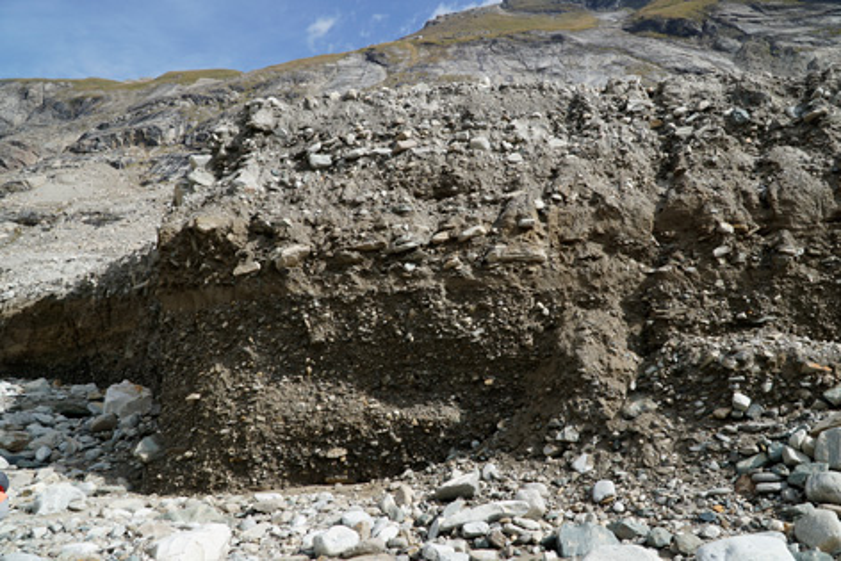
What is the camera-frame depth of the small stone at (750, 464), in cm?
423.2
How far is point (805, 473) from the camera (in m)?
3.890
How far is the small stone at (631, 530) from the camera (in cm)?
385.7
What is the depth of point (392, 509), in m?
4.691
